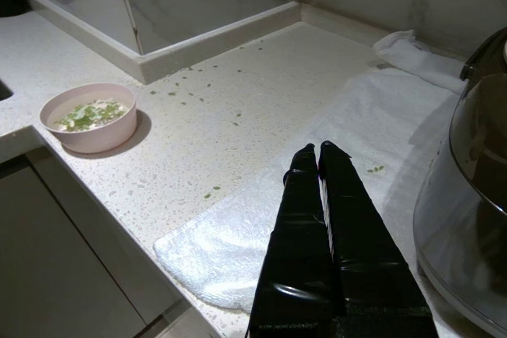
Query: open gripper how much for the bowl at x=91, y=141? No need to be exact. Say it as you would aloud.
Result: twelve centimetres
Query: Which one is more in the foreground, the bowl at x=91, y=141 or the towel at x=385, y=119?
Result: the bowl
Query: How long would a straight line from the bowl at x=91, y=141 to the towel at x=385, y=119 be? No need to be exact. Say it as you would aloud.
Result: forty-one centimetres
